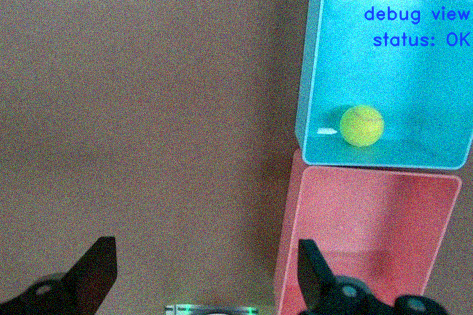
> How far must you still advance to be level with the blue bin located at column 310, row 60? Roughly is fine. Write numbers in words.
twenty-eight centimetres
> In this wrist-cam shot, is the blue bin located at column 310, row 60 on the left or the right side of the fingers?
right
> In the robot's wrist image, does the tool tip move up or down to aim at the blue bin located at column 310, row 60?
up
